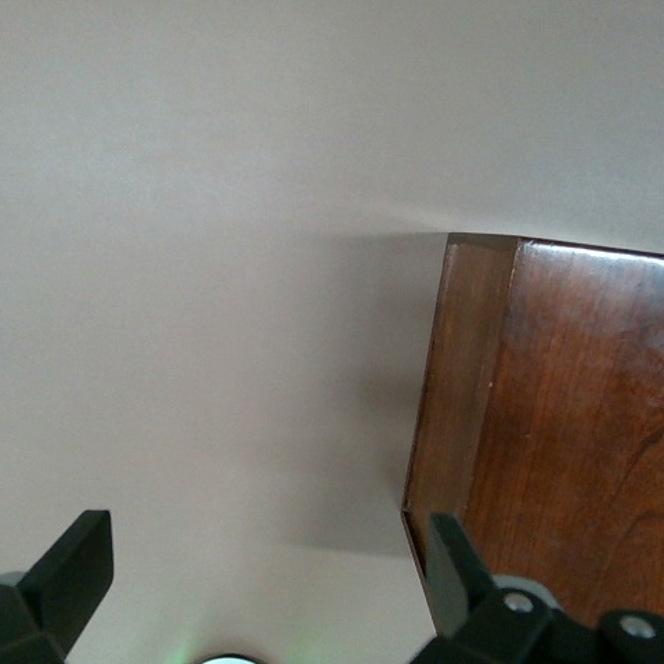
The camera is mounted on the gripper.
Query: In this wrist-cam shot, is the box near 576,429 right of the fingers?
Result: yes
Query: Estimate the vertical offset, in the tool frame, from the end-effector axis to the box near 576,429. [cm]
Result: 3.2 centimetres down
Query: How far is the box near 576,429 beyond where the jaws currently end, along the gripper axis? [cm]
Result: 25.3 centimetres
